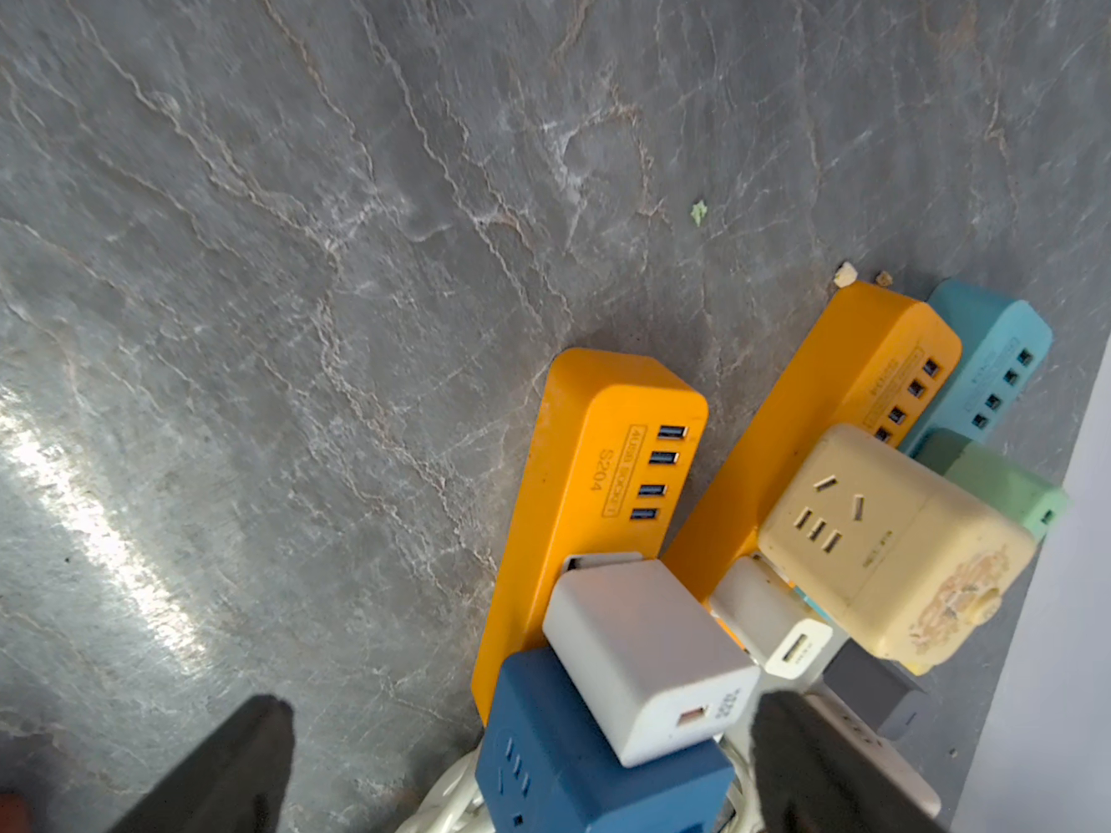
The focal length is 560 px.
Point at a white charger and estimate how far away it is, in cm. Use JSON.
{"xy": [664, 675], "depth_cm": 16.2}
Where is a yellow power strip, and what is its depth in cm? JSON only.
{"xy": [619, 424], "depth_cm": 18.2}
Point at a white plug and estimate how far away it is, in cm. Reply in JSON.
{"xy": [758, 609], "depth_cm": 21.7}
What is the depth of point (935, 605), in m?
0.178
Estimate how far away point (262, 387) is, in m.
0.168
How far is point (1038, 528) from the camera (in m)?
0.218
